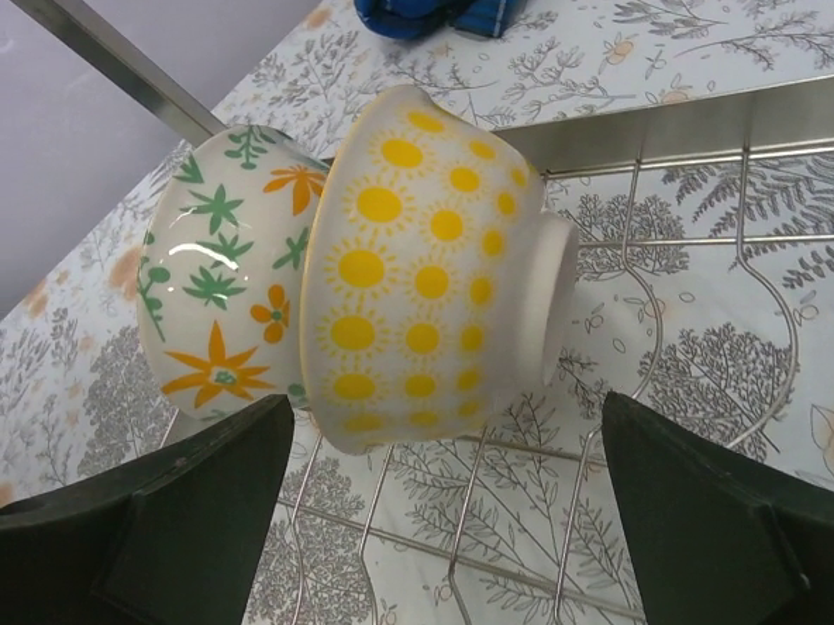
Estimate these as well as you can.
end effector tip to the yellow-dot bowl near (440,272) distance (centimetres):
4
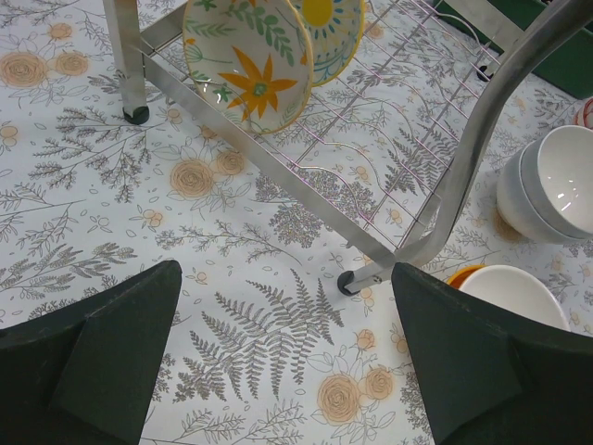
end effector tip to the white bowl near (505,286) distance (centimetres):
28
